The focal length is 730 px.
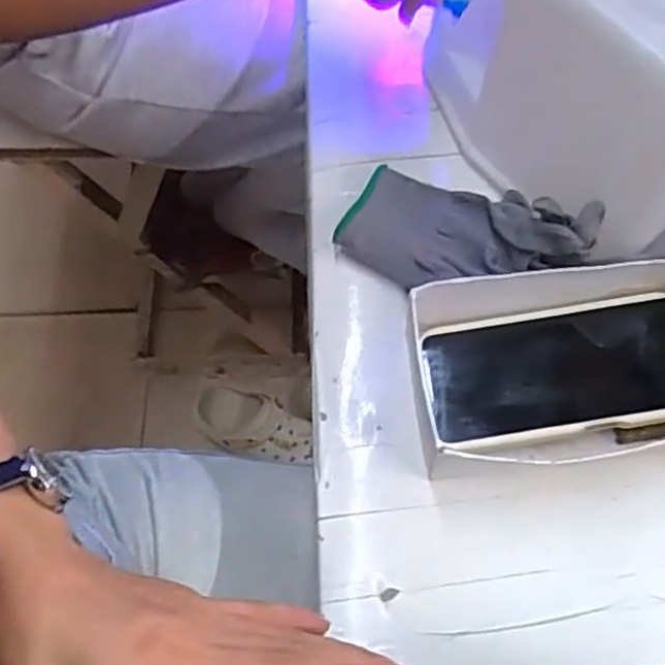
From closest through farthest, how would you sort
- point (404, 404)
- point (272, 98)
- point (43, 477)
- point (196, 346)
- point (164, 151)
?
1. point (43, 477)
2. point (404, 404)
3. point (272, 98)
4. point (164, 151)
5. point (196, 346)

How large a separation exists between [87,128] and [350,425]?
1.485 ft

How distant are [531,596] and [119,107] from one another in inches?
21.50

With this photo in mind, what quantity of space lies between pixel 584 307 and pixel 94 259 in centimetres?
117.6

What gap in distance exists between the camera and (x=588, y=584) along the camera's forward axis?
0.393 m

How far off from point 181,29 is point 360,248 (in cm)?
30.9

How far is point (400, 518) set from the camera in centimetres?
41.3

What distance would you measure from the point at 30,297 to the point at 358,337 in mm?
1165

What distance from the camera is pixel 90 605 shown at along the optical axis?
0.894ft

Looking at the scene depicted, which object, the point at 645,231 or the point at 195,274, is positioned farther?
the point at 195,274

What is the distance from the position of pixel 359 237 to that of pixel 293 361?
84.6 centimetres

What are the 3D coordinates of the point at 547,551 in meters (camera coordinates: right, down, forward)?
(0.121, 0.123, 0.401)

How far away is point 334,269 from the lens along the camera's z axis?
486 millimetres

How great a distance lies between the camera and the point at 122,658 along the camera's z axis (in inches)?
10.03

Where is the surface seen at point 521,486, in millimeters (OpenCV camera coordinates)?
(109, 89, 416)

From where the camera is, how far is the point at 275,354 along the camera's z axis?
4.308ft

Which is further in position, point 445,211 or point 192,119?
point 192,119

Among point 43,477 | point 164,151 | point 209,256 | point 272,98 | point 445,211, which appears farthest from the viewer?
point 209,256

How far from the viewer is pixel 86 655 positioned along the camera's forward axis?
0.260m

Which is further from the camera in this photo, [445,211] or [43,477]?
[445,211]

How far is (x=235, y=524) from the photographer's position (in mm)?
476

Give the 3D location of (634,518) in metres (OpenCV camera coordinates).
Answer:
(0.173, 0.106, 0.406)

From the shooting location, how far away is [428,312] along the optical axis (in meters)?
0.443
